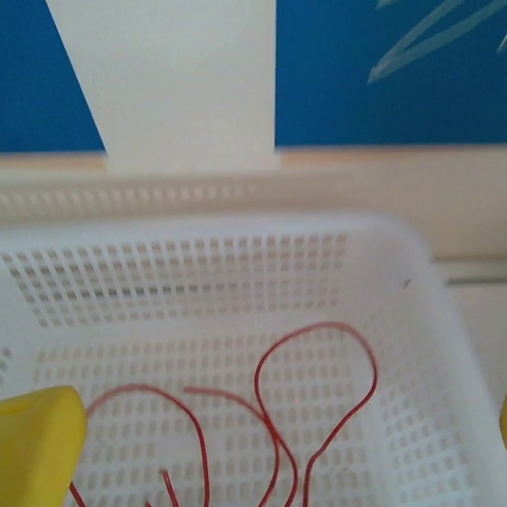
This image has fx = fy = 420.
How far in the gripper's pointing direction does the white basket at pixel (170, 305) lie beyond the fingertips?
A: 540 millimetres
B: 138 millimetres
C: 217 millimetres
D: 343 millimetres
C: 217 millimetres
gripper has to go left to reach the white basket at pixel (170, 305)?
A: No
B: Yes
B: Yes
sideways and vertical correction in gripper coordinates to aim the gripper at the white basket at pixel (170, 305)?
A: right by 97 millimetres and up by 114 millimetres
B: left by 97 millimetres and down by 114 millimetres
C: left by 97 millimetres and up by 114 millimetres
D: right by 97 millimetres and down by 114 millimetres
B: left by 97 millimetres and down by 114 millimetres
